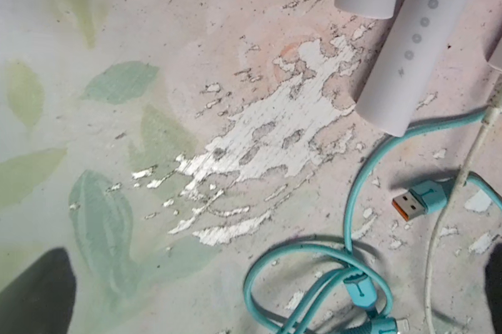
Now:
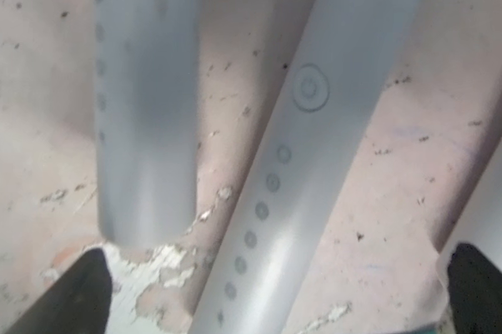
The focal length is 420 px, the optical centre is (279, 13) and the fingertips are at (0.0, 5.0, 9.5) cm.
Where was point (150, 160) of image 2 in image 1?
out of view
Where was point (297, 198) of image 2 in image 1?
out of view
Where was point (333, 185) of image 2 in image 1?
out of view
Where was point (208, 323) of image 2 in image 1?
[392, 76]
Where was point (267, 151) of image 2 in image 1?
out of view
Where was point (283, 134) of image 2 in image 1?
out of view
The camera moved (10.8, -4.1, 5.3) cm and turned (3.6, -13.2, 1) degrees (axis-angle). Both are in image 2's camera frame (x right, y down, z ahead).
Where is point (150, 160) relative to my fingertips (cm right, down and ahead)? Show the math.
Same point in image 1: out of view, so can't triangulate
Estimated depth ≈ 9.9 cm
Right of the camera ≈ -3.0 cm
Down from the camera ≈ 3.2 cm
From the fingertips = (right, down, depth) − fingertips = (-3.0, 3.2, 9.9) − (0.0, 5.0, 9.5) = (-3.0, -1.8, 0.4) cm
Would the fingertips close on that exact spot? maybe
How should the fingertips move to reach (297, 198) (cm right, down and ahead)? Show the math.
Same point in image 1: out of view, so can't triangulate
Estimated depth ≈ 10.9 cm
Right of the camera ≈ 0.5 cm
Down from the camera ≈ 4.5 cm
From the fingertips = (right, down, depth) − fingertips = (0.5, 4.5, 10.9) − (0.0, 5.0, 9.5) = (0.5, -0.5, 1.4) cm
Would the fingertips close on that exact spot? maybe
